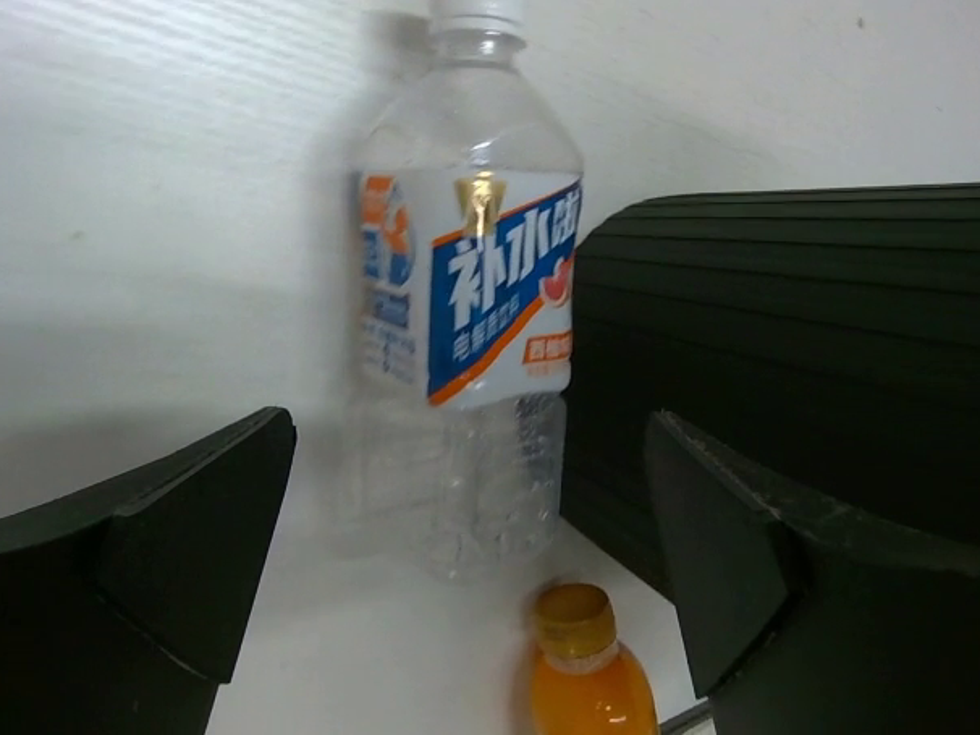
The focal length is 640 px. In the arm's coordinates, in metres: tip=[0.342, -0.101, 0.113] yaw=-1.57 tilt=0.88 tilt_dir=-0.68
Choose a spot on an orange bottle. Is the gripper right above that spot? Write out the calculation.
Orange bottle: at (591, 690)
Where the gripper would land: (308, 345)
Gap right in the picture ≈ 0.113 m
Gap up in the picture ≈ -0.179 m
Picture right, in the arm's axes = (cos(yaw), sin(yaw)) = (cos(-1.57), sin(-1.57)) = (0.001, -1.000)
Picture up, in the arm's axes = (-sin(yaw), cos(yaw)) = (1.000, 0.001)
Move = gap right × picture right + gap up × picture up = 0.113 × (0.001, -1.000) + (-0.179) × (1.000, 0.001) = (-0.179, -0.113) m
Target = tip + move = (0.342, -0.101) + (-0.179, -0.113) = (0.163, -0.214) m
Distance to move = √((-0.179)² + (-0.113)²) = 0.212 m
Lined up (within 0.02 m)? 0.212 ≥ 0.02, so no
